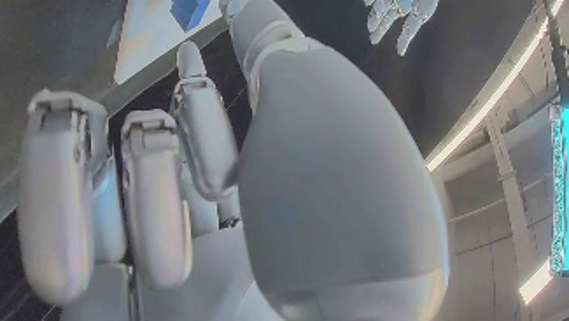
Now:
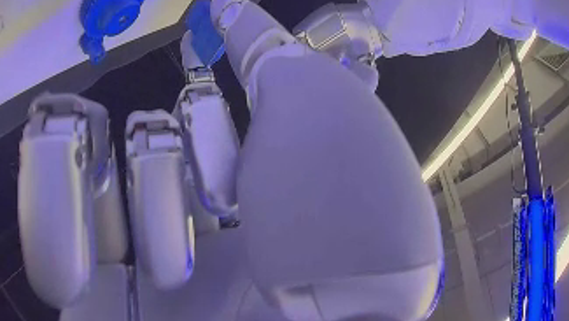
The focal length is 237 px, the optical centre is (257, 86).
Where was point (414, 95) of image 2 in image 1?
[460, 38]
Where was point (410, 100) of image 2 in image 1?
[457, 43]
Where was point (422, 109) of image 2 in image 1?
[468, 51]
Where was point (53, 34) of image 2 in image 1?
out of view
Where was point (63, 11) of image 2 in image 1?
out of view
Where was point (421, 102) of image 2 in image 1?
[466, 44]
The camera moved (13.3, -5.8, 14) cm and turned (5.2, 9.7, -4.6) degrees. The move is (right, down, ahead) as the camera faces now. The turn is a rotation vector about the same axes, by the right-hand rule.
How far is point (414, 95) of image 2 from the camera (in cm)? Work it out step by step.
Same point in image 1: (460, 38)
Lens distortion: too large to triangulate
Depth by eye: about 94.8 cm
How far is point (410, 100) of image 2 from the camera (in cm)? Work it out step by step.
Same point in image 1: (457, 43)
Lens distortion: too large to triangulate
Depth by eye: about 95.5 cm
